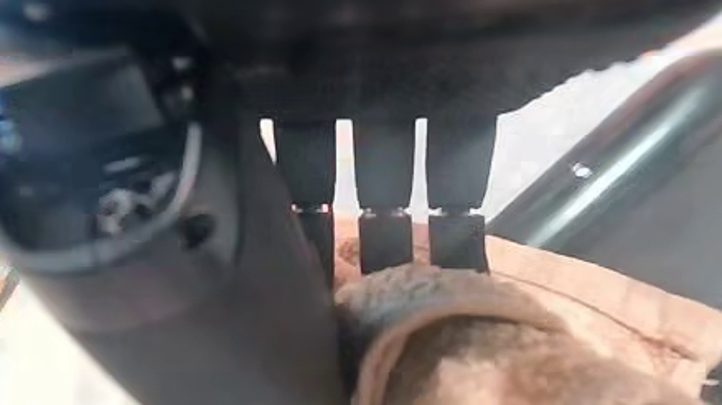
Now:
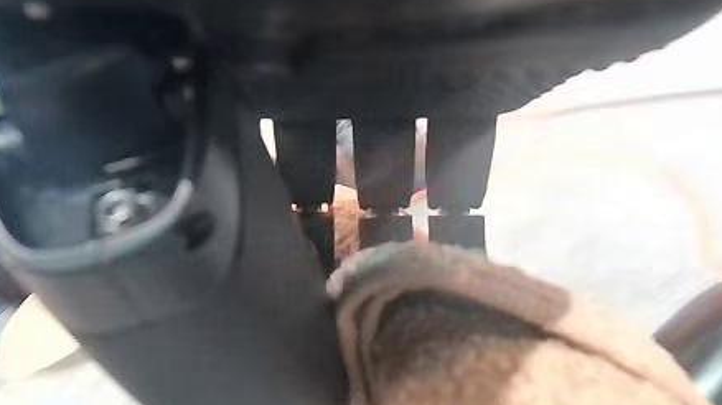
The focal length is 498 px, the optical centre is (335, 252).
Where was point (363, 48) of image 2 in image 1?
on the gripper
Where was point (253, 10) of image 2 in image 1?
on the gripper
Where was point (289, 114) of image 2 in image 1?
on the gripper
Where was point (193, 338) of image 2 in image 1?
on the gripper
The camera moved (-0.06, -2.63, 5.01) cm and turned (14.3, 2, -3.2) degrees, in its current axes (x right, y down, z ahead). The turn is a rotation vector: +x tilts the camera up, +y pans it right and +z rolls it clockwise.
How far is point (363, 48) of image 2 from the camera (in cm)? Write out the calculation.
In image 1: it moves with the camera, so can't triangulate
Depth by eye ≈ 5.8 cm
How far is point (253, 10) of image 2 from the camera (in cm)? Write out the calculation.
In image 1: it moves with the camera, so can't triangulate
Depth by eye ≈ 5.3 cm
